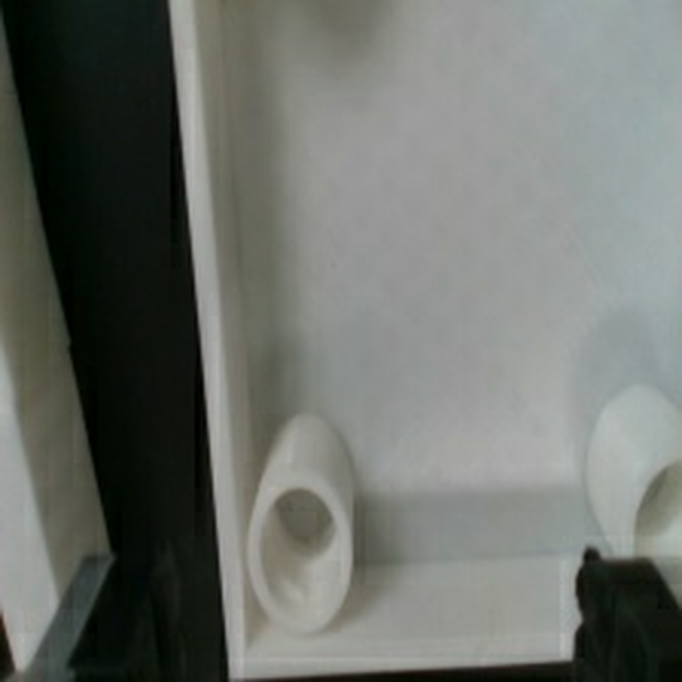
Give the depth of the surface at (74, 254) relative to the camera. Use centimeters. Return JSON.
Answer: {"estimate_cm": 16.5}
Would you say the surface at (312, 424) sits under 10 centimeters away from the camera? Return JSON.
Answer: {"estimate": false}
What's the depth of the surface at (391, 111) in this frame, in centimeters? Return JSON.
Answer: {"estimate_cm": 15.2}
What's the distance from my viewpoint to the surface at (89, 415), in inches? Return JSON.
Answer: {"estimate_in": 6.9}
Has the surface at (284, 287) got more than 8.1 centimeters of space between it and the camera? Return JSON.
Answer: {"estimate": true}
